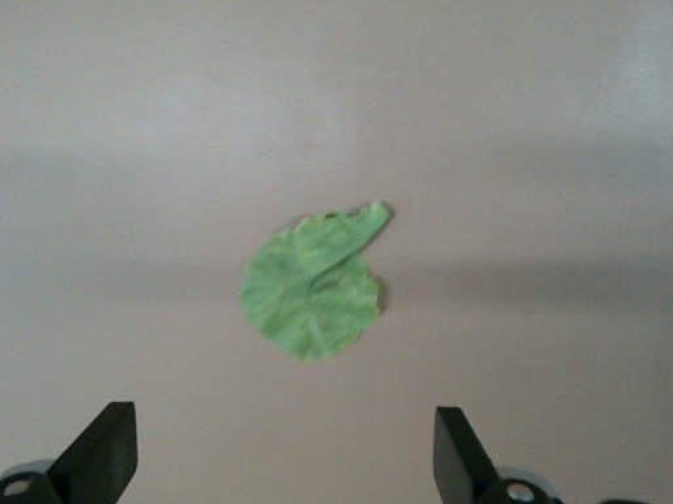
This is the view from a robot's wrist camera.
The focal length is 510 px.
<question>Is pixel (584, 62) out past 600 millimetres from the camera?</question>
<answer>No.</answer>
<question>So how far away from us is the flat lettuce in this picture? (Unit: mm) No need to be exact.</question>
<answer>400 millimetres.</answer>
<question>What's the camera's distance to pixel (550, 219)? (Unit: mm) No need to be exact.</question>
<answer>369 millimetres.</answer>
